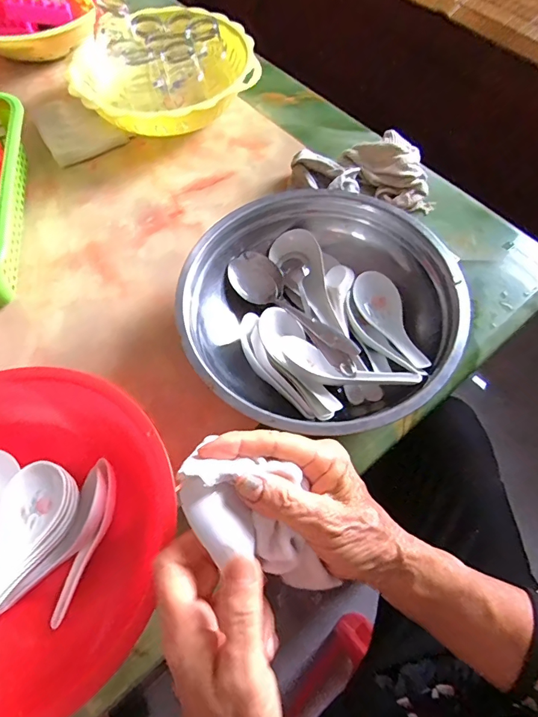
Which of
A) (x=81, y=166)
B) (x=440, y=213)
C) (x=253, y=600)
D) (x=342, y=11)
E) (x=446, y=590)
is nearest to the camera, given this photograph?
(x=253, y=600)

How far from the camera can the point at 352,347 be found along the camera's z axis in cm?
40.7

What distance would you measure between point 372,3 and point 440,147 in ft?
1.20

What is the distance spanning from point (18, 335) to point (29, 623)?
28.4 cm

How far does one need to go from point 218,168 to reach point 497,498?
0.52 metres

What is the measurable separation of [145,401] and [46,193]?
32.9 centimetres

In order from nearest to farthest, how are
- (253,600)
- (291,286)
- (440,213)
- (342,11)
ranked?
(253,600), (291,286), (440,213), (342,11)

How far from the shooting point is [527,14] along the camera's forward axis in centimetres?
77.5

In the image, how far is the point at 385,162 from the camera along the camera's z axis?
53.9cm

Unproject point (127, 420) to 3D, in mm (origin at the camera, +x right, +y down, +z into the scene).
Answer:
(-120, 53, 371)

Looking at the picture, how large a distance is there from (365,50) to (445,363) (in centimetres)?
105.0

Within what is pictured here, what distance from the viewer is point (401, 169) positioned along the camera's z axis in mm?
521

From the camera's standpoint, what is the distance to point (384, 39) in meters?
1.02

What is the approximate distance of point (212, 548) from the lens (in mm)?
239

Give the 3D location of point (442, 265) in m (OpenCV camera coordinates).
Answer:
(0.166, -0.089, 0.418)

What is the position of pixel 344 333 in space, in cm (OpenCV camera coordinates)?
(7.2, -2.4, 41.7)

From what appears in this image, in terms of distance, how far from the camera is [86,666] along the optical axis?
31.2 cm

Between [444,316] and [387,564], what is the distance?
0.786 feet

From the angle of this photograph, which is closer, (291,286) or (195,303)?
(195,303)

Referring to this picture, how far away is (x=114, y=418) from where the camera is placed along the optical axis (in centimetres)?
37.1

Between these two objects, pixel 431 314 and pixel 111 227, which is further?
pixel 111 227

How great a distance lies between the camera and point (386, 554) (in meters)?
0.26

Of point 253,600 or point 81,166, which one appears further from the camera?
point 81,166
